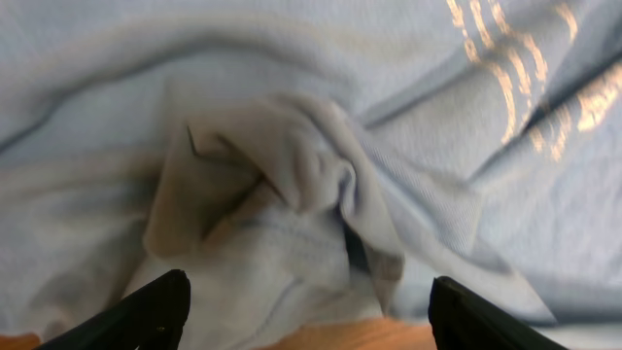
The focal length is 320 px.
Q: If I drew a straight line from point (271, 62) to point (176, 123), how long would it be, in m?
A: My estimate is 0.047 m.
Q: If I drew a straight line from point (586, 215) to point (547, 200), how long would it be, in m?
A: My estimate is 0.025 m.
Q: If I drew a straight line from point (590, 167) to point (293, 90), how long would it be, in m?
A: My estimate is 0.154 m.
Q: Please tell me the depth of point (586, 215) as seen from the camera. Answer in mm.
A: Looks like 163 mm.
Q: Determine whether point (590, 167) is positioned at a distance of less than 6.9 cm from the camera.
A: no
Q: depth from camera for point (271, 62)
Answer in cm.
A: 13.1 cm, roughly.
